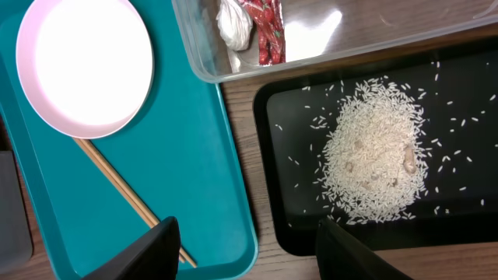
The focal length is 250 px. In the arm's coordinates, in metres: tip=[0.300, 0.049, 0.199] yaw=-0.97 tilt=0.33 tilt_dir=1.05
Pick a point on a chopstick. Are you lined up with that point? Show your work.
Chopstick: pixel (142, 210)
Going straight down, the gripper lands at: (273, 145)
Offset right in the picture ≈ -0.168 m
Offset up in the picture ≈ -0.092 m
Picture right, in the arm's axes = (cos(yaw), sin(yaw)) = (cos(-0.97), sin(-0.97)) = (0.565, -0.825)
Picture up, in the arm's axes = (-sin(yaw), cos(yaw)) = (0.825, 0.565)
Move = offset right × picture right + offset up × picture up = -0.168 × (0.565, -0.825) + (-0.092) × (0.825, 0.565) = (-0.171, 0.087) m
Target = tip + move = (0.300, 0.049) + (-0.171, 0.087) = (0.129, 0.136) m
Distance to move = √((-0.171)² + 0.087²) = 0.192 m
Lined up (within 0.02 m)? 0.192 ≥ 0.02, so no
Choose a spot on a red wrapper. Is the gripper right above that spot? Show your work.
Red wrapper: pixel (274, 35)
Going straight down, the gripper lands at: (273, 145)
Offset right in the picture ≈ 0.000 m
Offset up in the picture ≈ 0.117 m
Picture right, in the arm's axes = (cos(yaw), sin(yaw)) = (cos(-0.97), sin(-0.97)) = (0.565, -0.825)
Picture up, in the arm's axes = (-sin(yaw), cos(yaw)) = (0.825, 0.565)
Move = offset right × picture right + offset up × picture up = 0.000 × (0.565, -0.825) + 0.117 × (0.825, 0.565) = (0.097, 0.066) m
Target = tip + move = (0.300, 0.049) + (0.097, 0.066) = (0.397, 0.115) m
Distance to move = √(0.097² + 0.066²) = 0.117 m
Lined up (within 0.02 m)? 0.117 ≥ 0.02, so no
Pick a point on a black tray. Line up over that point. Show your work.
Black tray: pixel (465, 85)
Going straight down, the gripper lands at: (273, 145)
Offset right in the picture ≈ 0.194 m
Offset up in the picture ≈ 0.068 m
Picture right, in the arm's axes = (cos(yaw), sin(yaw)) = (cos(-0.97), sin(-0.97)) = (0.565, -0.825)
Picture up, in the arm's axes = (-sin(yaw), cos(yaw)) = (0.825, 0.565)
Move = offset right × picture right + offset up × picture up = 0.194 × (0.565, -0.825) + 0.068 × (0.825, 0.565) = (0.166, -0.122) m
Target = tip + move = (0.300, 0.049) + (0.166, -0.122) = (0.466, -0.073) m
Distance to move = √(0.166² + (-0.122)²) = 0.206 m
Lined up already (within 0.02 m)? 0.206 ≥ 0.02, so no
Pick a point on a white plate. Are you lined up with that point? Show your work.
White plate: pixel (83, 47)
Going straight down, the gripper lands at: (273, 145)
Offset right in the picture ≈ -0.241 m
Offset up in the picture ≈ 0.118 m
Picture right, in the arm's axes = (cos(yaw), sin(yaw)) = (cos(-0.97), sin(-0.97)) = (0.565, -0.825)
Picture up, in the arm's axes = (-sin(yaw), cos(yaw)) = (0.825, 0.565)
Move = offset right × picture right + offset up × picture up = -0.241 × (0.565, -0.825) + 0.118 × (0.825, 0.565) = (-0.039, 0.265) m
Target = tip + move = (0.300, 0.049) + (-0.039, 0.265) = (0.261, 0.314) m
Distance to move = √((-0.039)² + 0.265²) = 0.268 m
Lined up (within 0.02 m)? 0.268 ≥ 0.02, so no
